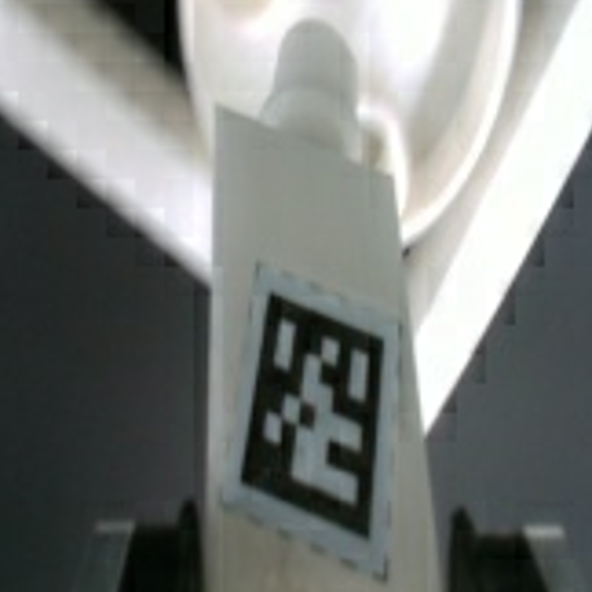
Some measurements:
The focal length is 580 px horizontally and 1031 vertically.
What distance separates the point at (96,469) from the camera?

~26.9 cm

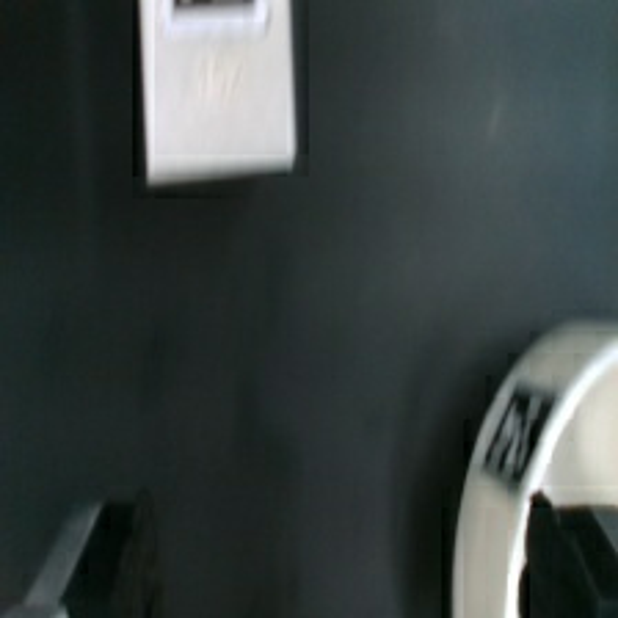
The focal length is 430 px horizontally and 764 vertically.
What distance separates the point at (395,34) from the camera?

~15.1 cm

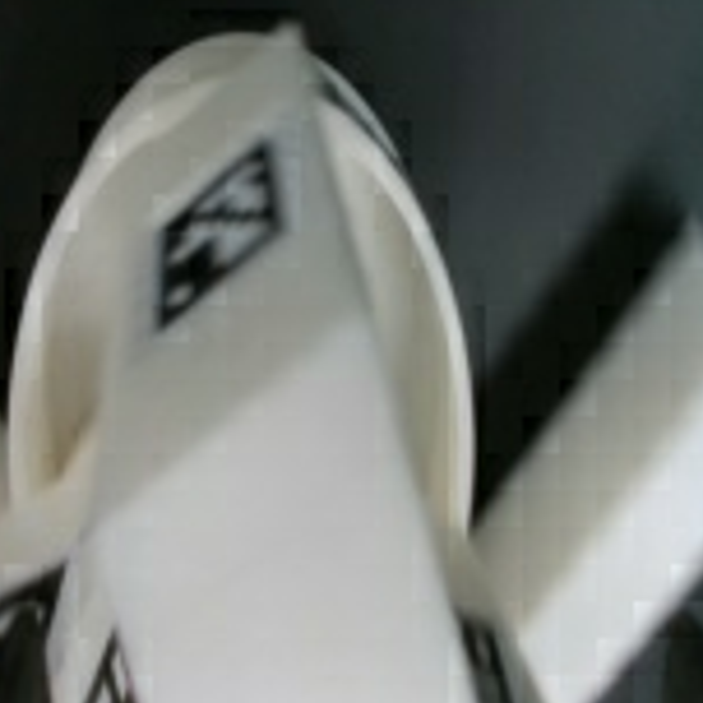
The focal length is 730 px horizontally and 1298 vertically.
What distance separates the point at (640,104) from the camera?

~18.4 cm

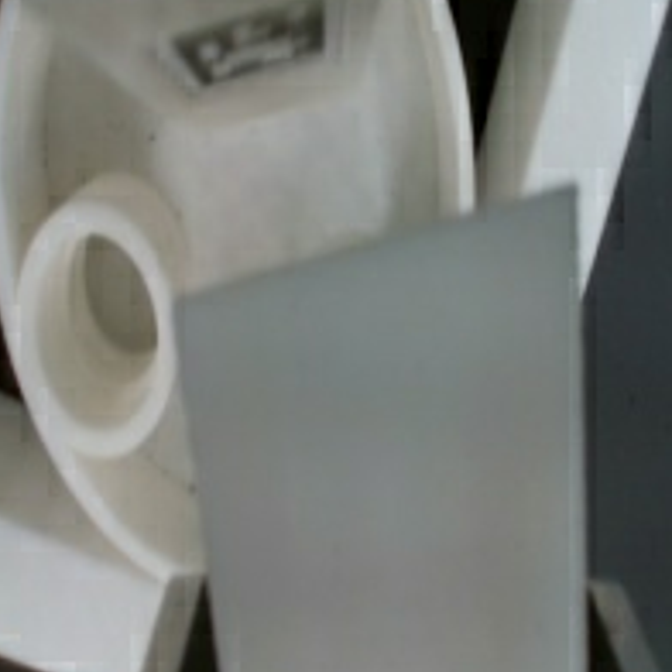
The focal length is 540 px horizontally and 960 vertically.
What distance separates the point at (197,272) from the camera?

~13.9 cm

